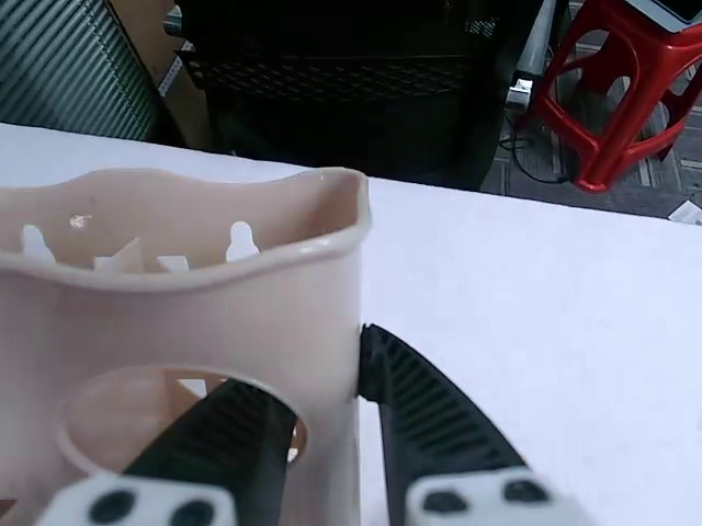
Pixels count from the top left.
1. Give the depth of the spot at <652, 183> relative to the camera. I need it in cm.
138.7 centimetres, roughly.
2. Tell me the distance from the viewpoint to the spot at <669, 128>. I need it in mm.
1328 millimetres, roughly.
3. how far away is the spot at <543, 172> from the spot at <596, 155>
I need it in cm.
My estimate is 15.6 centimetres.
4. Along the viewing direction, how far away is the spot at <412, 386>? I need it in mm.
112 millimetres from the camera.
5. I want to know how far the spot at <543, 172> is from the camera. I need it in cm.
Approximately 138.1 centimetres.
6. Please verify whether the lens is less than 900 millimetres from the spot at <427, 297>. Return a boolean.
True
